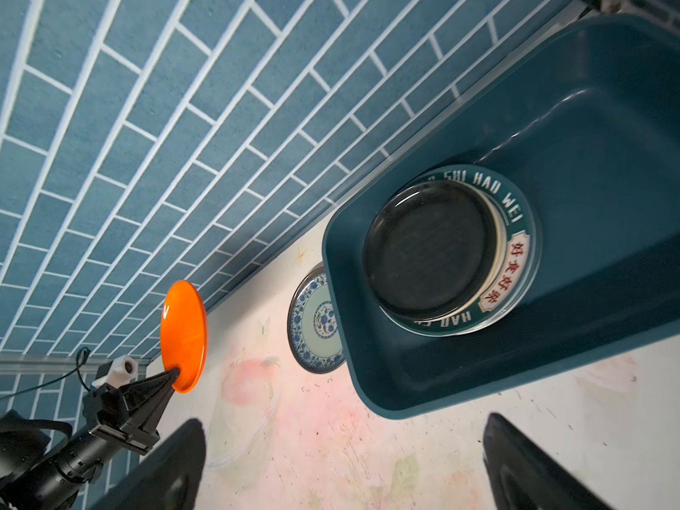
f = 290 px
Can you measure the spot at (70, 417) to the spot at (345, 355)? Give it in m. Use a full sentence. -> The Euclidean distance from the spot at (70, 417) to the spot at (345, 355) measures 0.826 metres.
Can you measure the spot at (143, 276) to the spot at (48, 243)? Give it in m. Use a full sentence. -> The Euclidean distance from the spot at (143, 276) to the spot at (48, 243) measures 0.148 metres.
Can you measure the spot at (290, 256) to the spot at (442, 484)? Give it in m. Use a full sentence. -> The Euclidean distance from the spot at (290, 256) to the spot at (442, 484) measures 0.391 metres.
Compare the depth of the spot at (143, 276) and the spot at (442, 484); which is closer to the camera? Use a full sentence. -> Between the spot at (143, 276) and the spot at (442, 484), the one that comes first in depth is the spot at (442, 484).
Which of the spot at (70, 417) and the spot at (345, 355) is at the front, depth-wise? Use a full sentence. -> Looking at the spot at (70, 417) and the spot at (345, 355), what sits nearer the lens is the spot at (345, 355).
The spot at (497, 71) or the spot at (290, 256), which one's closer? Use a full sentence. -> Between the spot at (290, 256) and the spot at (497, 71), the lens is nearest to the spot at (497, 71).
